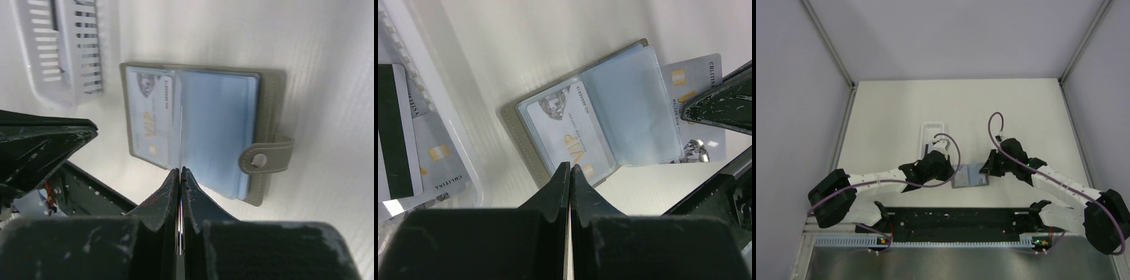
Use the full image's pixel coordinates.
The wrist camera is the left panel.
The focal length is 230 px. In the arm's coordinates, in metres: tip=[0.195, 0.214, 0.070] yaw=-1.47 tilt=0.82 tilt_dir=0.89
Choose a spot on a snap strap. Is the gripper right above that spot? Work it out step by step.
Snap strap: pixel (264, 158)
Going straight down, the gripper lands at: (217, 152)
Offset right in the image ≈ 0.042 m
Offset up in the image ≈ 0.009 m (as if seen from straight overhead; perspective puts the point's pixel below the landing spot)
Image right, in the arm's axes = (cos(yaw), sin(yaw)) = (cos(-1.47), sin(-1.47)) = (0.101, -0.995)
Image up, in the arm's axes = (-sin(yaw), cos(yaw)) = (0.995, 0.101)
Move = offset right × image right + offset up × image up = 0.042 × (0.101, -0.995) + 0.009 × (0.995, 0.101) = (0.013, -0.041) m
New position = tip + move = (0.195, 0.214) + (0.013, -0.041) = (0.208, 0.173) m
Length of the move = √(0.013² + (-0.041)²) = 0.043 m
Lined up (within 0.02 m)? 0.043 ≥ 0.02, so no
